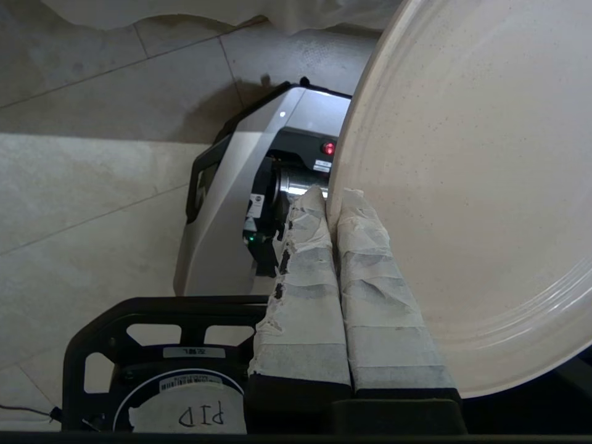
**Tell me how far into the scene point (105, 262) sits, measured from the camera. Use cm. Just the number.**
116.5

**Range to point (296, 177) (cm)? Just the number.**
98.1

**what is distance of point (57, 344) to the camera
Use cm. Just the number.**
122.6

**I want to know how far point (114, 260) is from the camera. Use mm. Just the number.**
1171

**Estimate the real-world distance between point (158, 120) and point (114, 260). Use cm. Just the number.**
43.2

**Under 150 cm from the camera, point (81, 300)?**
Yep.

